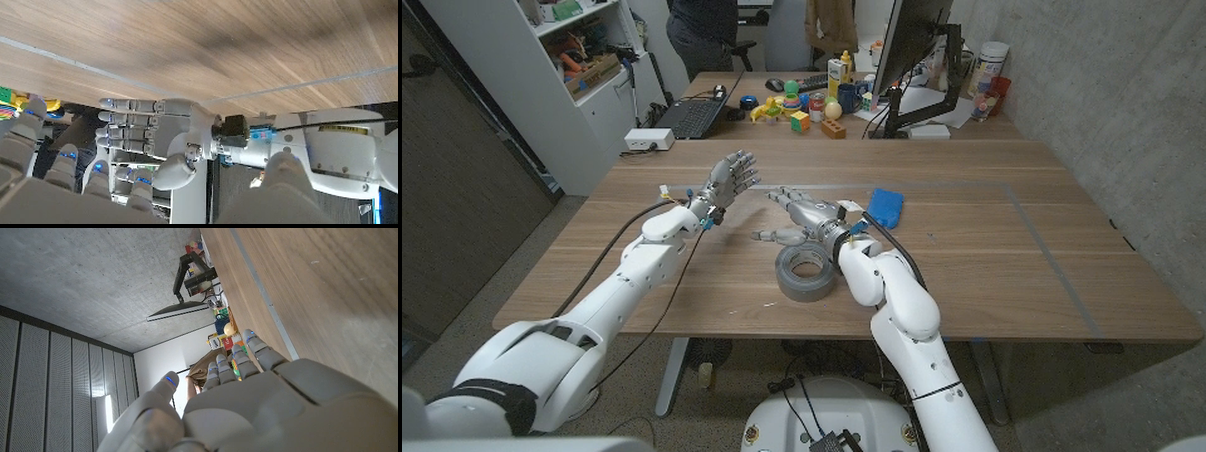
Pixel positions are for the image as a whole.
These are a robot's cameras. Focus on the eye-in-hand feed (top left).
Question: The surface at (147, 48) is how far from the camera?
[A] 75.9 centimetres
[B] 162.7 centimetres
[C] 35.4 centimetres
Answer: [C]

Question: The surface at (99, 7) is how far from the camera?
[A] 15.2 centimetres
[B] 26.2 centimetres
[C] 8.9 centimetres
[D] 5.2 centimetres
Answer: [B]

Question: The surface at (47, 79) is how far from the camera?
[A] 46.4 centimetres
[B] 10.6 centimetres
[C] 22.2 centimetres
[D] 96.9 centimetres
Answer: [A]

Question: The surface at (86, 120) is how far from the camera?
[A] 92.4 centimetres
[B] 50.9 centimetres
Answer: [A]

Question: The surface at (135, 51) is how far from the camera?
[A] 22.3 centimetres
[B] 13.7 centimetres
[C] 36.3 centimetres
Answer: [C]

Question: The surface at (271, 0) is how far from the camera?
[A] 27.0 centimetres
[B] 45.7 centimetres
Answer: [A]

